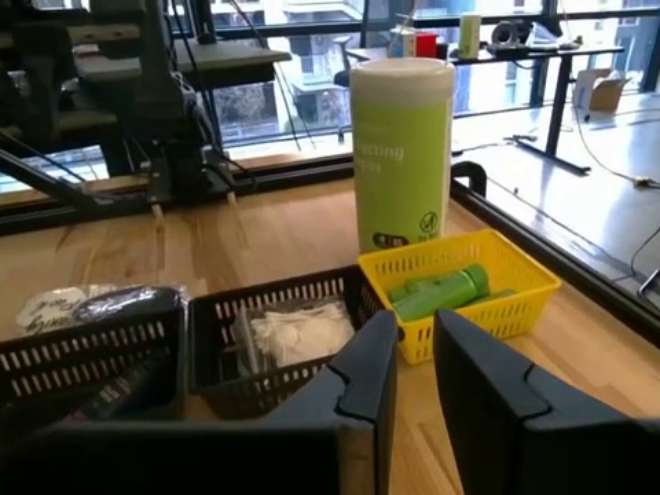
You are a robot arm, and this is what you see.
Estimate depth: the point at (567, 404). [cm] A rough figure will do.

Roughly 6 centimeters

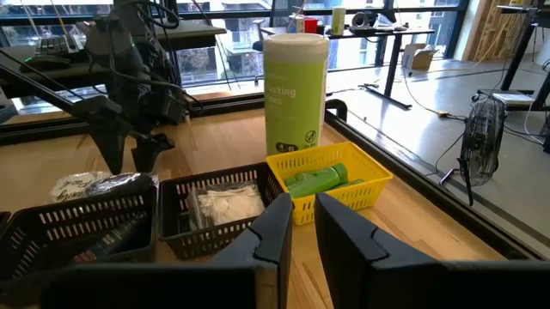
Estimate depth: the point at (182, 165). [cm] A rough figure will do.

Roughly 51 centimeters

